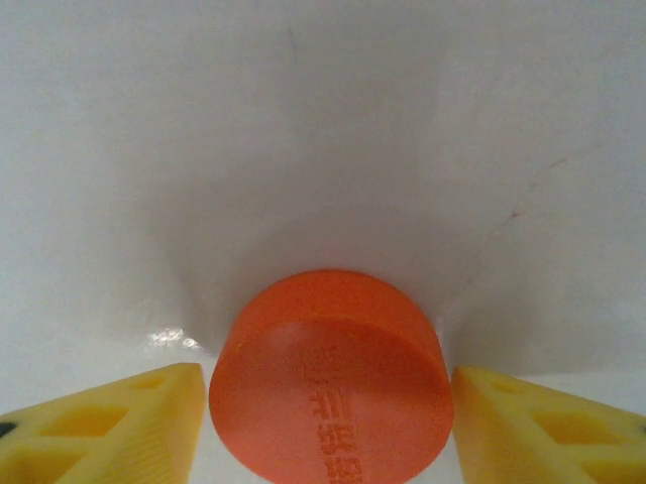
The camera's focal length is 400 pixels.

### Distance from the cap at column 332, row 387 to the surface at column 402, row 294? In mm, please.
25 millimeters.

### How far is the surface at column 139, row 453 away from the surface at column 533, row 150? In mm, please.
87 millimeters.

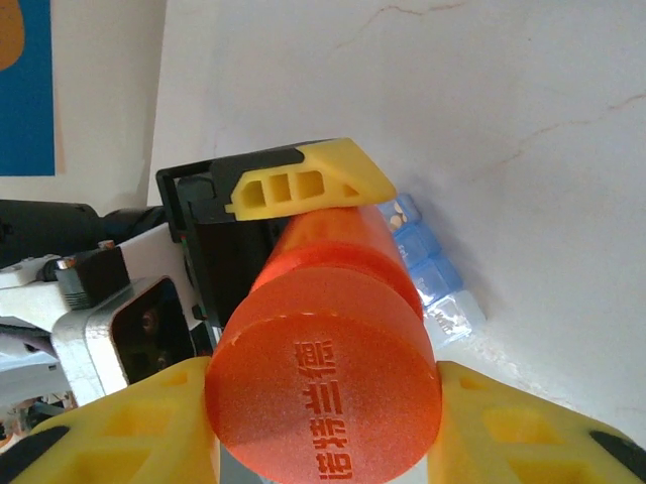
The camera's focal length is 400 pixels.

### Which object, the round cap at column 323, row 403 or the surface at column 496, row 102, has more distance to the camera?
The surface at column 496, row 102.

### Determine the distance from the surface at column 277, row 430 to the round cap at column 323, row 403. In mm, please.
12 millimeters.

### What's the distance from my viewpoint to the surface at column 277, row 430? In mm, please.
82 millimeters.

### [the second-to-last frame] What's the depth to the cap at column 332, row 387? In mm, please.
77 millimeters.

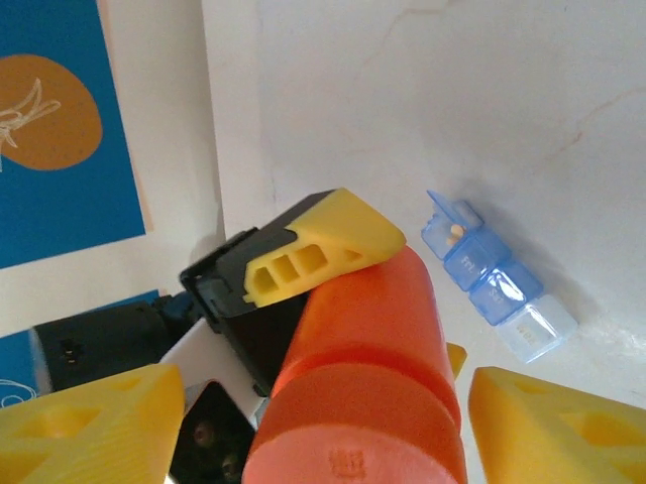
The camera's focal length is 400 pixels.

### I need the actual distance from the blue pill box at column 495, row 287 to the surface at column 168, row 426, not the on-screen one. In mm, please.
230 millimeters.

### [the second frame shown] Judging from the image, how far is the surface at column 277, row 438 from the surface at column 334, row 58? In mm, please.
334 millimeters.

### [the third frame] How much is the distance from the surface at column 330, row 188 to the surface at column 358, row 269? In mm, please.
288 millimeters.

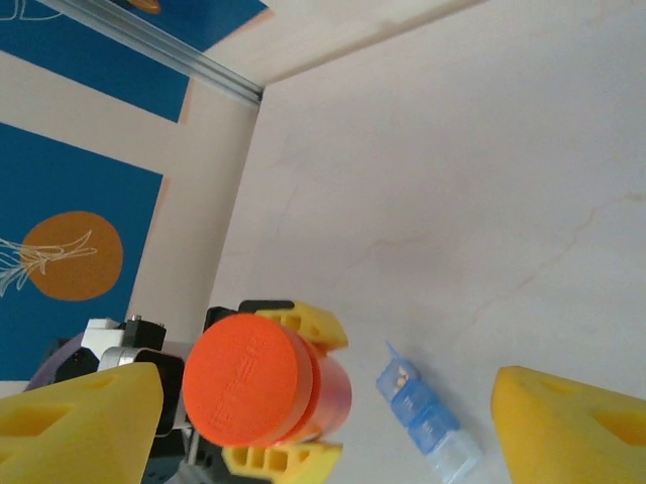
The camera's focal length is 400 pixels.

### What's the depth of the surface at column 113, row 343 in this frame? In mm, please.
219 millimeters.

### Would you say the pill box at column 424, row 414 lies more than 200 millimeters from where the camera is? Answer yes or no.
Yes.

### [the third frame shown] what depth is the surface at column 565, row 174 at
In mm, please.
226 millimeters.

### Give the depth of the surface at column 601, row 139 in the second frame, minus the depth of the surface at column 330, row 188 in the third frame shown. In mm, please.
-207 millimeters.

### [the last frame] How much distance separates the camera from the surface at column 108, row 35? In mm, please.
699 millimeters.

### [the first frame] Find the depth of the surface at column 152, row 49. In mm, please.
73 millimeters.

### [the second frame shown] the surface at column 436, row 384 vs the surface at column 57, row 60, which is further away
The surface at column 57, row 60.

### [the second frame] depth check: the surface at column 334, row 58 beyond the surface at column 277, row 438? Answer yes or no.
Yes.

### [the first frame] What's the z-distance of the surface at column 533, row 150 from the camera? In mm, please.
74 millimeters.

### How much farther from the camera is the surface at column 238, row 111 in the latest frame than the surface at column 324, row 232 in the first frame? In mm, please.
787 millimeters.

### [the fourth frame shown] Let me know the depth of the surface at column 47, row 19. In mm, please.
645 millimeters.

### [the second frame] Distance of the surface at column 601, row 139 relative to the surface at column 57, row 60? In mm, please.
679 millimeters.

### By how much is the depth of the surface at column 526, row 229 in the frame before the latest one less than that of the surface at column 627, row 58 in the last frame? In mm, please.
70 millimeters.

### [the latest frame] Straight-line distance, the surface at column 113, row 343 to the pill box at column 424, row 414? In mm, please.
279 millimeters.

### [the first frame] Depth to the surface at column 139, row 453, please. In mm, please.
63 millimeters.

